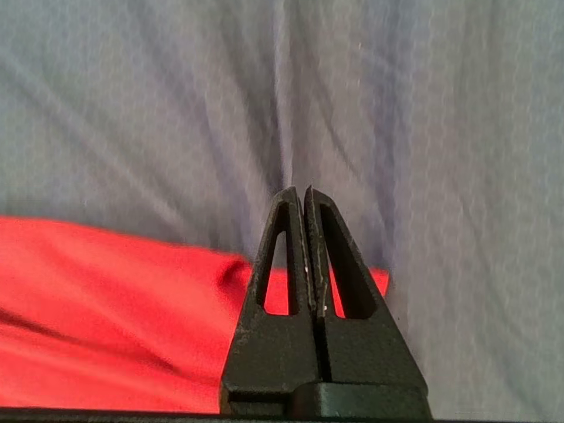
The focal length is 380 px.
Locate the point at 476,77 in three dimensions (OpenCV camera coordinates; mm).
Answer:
(79, -55, 155)

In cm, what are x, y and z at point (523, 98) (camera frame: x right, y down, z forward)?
(9.6, -4.5, 15.2)

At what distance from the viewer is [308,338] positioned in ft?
0.264

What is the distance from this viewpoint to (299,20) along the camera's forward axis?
17.0 centimetres

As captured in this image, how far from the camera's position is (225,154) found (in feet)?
0.604

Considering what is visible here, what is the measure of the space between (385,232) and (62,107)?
7.28 inches

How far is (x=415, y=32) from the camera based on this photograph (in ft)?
0.525

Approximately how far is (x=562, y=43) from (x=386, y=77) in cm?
6.7

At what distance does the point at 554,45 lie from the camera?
0.493 ft

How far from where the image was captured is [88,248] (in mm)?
177

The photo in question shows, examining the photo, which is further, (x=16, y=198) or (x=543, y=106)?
(x=16, y=198)

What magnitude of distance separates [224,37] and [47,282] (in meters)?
0.150

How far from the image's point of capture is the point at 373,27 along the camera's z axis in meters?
0.164

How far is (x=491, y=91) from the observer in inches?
6.06

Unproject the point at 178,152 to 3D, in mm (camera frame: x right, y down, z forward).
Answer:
(-53, -31, 192)

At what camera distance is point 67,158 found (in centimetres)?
20.8

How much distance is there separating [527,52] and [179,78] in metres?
0.155

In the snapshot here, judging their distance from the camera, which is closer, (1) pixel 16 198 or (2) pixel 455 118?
(2) pixel 455 118

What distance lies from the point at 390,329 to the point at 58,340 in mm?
172

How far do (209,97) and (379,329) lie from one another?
0.471 feet
